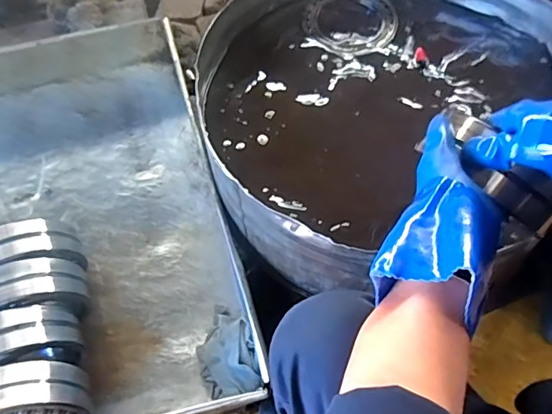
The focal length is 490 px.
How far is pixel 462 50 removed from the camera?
778 millimetres

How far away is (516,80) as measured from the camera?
74.0cm

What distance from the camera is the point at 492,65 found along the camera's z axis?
2.487 ft

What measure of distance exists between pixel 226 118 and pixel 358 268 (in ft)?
1.001

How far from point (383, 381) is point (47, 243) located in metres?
0.553

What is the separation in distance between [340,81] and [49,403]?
23.13 inches

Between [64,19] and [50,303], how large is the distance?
0.687 metres

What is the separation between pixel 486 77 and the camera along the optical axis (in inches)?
29.40

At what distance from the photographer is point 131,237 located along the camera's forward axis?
84.9cm

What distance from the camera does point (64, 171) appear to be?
91.4 centimetres

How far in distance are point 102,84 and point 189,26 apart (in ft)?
0.999

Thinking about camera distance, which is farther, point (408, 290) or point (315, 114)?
point (315, 114)

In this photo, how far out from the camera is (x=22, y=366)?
1.989 ft

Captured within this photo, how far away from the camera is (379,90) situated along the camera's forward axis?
0.752 meters

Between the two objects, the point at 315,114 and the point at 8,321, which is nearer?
the point at 8,321

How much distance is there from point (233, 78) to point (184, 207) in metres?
0.242

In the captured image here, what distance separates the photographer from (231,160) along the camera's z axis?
0.694 meters

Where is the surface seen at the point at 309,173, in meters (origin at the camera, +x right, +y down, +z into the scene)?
(0.047, -0.047, 0.674)

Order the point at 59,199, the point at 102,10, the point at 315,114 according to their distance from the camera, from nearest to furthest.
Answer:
the point at 315,114, the point at 59,199, the point at 102,10

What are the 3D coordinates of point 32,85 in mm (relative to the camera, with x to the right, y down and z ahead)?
(-487, -242, 989)

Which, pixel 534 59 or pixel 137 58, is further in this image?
pixel 137 58

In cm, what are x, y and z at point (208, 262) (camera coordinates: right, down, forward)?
(-11.1, 9.0, 81.0)

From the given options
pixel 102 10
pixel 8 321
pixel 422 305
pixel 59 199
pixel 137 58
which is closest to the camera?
pixel 422 305
